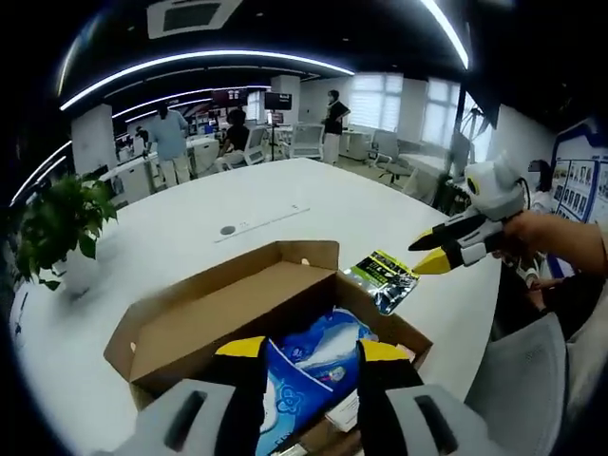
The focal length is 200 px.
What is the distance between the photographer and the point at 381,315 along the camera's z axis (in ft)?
0.714

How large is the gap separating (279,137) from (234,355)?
160.00 inches

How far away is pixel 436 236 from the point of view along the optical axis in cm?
24.8

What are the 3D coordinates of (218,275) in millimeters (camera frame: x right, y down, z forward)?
(-156, 45, 301)

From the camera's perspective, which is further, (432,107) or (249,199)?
(432,107)

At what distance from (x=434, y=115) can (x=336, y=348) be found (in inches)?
183.62

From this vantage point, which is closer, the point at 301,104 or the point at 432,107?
the point at 432,107

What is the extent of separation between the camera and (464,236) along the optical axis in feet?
0.729

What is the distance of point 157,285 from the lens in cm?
31.0

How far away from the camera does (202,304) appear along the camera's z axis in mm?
257

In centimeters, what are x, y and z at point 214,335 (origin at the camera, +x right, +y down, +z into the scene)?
(-10.0, 8.9, 17.0)

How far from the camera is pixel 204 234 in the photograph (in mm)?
458

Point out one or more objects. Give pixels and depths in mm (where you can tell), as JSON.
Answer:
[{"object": "brown cardboard shoe box", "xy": [204, 318], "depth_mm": 211}, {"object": "potted plant", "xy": [62, 223]}, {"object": "large white table", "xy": [237, 204], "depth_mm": 593}]

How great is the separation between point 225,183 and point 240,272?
1.909ft

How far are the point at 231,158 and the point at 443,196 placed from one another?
7.823ft

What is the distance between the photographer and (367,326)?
23.6cm

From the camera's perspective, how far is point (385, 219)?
567mm

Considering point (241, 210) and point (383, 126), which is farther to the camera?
point (383, 126)
